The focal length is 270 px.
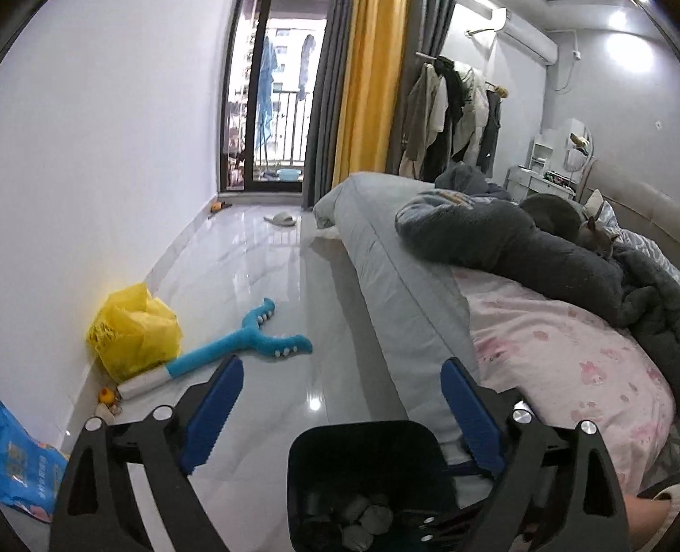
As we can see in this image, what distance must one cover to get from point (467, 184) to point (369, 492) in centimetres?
89.7

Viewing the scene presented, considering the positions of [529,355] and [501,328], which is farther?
[501,328]

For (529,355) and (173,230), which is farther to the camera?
(173,230)

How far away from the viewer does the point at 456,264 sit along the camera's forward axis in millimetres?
471

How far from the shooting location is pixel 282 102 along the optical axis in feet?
8.431

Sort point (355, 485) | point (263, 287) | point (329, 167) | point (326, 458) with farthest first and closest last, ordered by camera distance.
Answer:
point (329, 167) → point (263, 287) → point (355, 485) → point (326, 458)

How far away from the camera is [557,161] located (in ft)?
5.856

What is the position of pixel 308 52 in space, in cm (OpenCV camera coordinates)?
(-33.7, -240.9, 217.3)

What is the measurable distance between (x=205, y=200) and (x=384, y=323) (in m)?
1.670

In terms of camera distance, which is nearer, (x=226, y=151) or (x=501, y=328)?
(x=501, y=328)

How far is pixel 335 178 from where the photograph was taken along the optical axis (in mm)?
1864

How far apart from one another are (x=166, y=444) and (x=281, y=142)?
10.799 feet

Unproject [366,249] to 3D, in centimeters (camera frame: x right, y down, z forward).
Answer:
(8.0, -7.9, 80.2)

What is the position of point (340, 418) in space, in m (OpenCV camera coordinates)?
(0.001, 0.369, 0.636)

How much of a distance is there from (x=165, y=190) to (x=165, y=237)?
0.229m

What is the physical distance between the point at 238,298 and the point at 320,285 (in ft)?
1.156

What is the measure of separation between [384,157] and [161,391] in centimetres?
195.5

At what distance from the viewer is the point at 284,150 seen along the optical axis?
2912mm

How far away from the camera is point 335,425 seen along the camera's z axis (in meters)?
0.348

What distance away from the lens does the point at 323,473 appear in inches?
16.73

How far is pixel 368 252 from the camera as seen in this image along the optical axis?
788mm

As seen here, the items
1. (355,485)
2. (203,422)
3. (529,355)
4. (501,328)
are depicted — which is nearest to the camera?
(203,422)

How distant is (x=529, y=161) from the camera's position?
2.096 metres
